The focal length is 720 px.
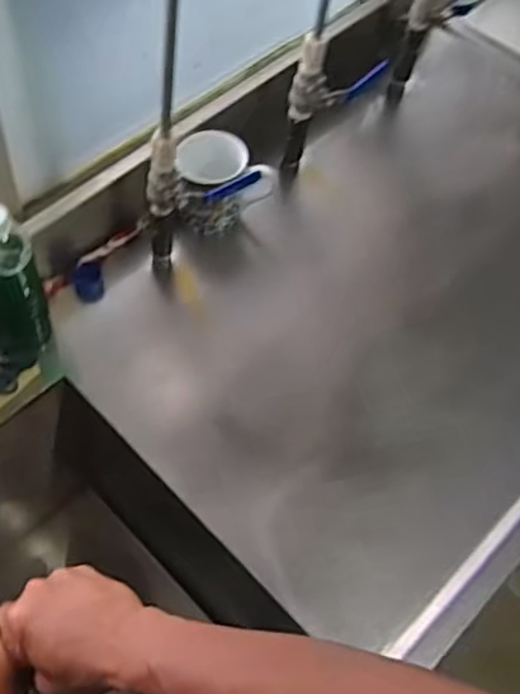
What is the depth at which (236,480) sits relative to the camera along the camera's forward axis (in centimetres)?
79.6

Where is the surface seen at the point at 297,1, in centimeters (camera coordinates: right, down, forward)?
(4.6, -48.8, 102.9)

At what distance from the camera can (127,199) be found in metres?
0.888

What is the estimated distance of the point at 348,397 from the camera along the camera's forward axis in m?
0.846

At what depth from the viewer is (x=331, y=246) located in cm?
101.8

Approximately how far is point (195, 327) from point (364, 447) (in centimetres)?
25.0

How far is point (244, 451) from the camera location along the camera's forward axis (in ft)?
2.648

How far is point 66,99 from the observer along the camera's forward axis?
0.840 metres

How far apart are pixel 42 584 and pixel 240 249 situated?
566mm

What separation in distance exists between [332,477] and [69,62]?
1.828 feet

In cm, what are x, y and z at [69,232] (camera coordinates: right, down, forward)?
(-23.6, -14.0, 85.3)

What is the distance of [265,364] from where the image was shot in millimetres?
870

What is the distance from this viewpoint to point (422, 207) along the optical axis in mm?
1063

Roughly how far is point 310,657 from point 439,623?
331mm

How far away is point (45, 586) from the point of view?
0.540 m

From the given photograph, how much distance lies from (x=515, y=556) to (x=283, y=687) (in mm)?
415

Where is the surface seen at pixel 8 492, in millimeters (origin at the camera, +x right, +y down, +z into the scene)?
(-388, 222, 1059)
